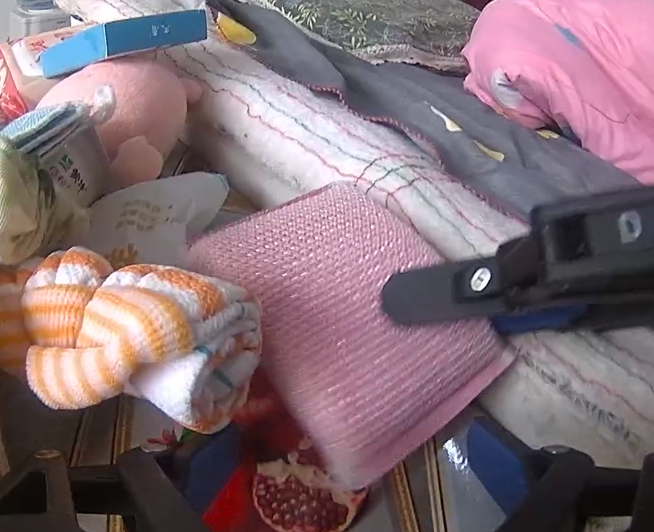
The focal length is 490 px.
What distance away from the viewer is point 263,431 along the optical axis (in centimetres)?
17.2

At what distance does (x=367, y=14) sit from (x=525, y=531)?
2.220 feet

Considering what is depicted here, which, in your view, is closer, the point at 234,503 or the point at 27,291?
the point at 27,291

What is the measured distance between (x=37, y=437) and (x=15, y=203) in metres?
0.087

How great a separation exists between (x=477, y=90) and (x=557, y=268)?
1.528 ft

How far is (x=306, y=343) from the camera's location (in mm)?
169

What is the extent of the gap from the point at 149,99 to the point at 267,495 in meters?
0.213

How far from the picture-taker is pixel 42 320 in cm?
11.7

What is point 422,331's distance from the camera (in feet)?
0.564

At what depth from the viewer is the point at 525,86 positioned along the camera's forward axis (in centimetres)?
46.8

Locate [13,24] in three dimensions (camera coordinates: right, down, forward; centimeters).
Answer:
(-108.5, -85.3, 127.8)

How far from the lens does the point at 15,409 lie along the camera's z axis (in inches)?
5.77

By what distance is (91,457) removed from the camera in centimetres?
15.2

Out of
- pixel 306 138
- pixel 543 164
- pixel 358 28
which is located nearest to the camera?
pixel 306 138

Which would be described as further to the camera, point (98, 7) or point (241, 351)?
point (98, 7)

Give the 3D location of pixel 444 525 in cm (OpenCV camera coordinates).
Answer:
(4.3, 9.6, 16.0)

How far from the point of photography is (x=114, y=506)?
0.272 feet

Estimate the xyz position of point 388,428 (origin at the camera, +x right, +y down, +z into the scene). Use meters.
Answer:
(0.021, 0.055, 0.159)

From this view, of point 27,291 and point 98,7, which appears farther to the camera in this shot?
point 98,7

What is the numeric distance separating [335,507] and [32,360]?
0.363 feet

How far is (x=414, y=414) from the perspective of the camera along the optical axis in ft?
0.532

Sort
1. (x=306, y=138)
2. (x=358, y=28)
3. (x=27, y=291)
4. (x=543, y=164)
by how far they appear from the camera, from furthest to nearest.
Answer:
1. (x=358, y=28)
2. (x=543, y=164)
3. (x=306, y=138)
4. (x=27, y=291)

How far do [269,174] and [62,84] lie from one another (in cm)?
13.8
